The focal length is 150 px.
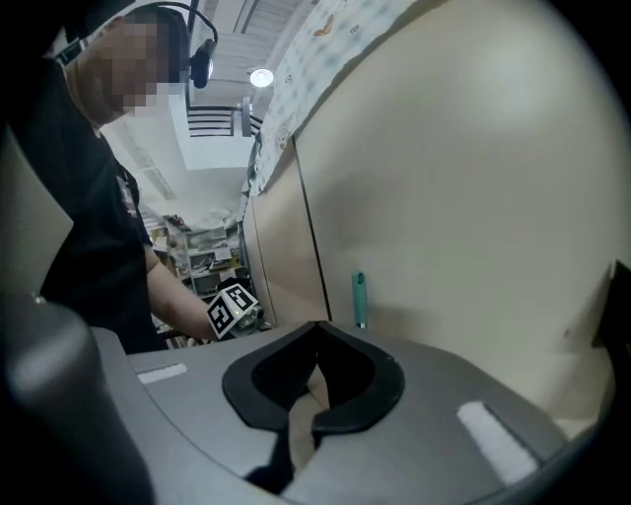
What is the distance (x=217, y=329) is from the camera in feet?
0.718

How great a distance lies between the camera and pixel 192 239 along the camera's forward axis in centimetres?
229.0

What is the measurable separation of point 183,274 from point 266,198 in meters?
2.615

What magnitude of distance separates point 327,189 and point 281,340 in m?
0.282

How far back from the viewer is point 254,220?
1.083 metres

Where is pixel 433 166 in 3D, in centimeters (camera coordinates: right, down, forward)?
(13.0, -9.3, 12.8)

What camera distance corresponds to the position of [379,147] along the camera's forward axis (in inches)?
7.00

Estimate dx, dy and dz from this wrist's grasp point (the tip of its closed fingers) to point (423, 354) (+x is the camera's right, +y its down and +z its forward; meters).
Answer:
(0.058, -0.003, -0.053)

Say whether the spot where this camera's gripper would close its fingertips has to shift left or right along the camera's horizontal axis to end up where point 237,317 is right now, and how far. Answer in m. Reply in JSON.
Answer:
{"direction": "left", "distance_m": 0.125}

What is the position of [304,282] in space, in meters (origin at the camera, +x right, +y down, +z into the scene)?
(-0.043, 0.114, 0.504)

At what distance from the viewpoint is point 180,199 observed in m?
1.946

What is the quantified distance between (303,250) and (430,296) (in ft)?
1.165

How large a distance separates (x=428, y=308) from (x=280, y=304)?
83.2 cm

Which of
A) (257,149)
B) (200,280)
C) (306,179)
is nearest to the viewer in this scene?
(306,179)

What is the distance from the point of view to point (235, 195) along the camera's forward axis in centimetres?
251.9

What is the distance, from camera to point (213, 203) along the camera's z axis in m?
2.416

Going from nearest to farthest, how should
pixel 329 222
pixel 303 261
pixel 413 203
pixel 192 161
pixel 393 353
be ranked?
pixel 393 353
pixel 413 203
pixel 329 222
pixel 303 261
pixel 192 161

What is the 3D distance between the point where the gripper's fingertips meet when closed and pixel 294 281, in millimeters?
487

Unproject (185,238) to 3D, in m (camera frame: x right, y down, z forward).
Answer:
(-2.373, -0.204, 2.190)

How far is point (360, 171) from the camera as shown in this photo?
0.216 meters

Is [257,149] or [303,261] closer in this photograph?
[303,261]

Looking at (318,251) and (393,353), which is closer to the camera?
(393,353)

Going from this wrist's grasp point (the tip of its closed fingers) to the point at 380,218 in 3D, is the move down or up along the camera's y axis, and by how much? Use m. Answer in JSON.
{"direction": "up", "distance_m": 0.099}

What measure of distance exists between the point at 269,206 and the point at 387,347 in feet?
2.396

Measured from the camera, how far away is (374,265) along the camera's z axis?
234mm

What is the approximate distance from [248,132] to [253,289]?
8.670 ft

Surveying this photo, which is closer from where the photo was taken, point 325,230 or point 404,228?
point 404,228
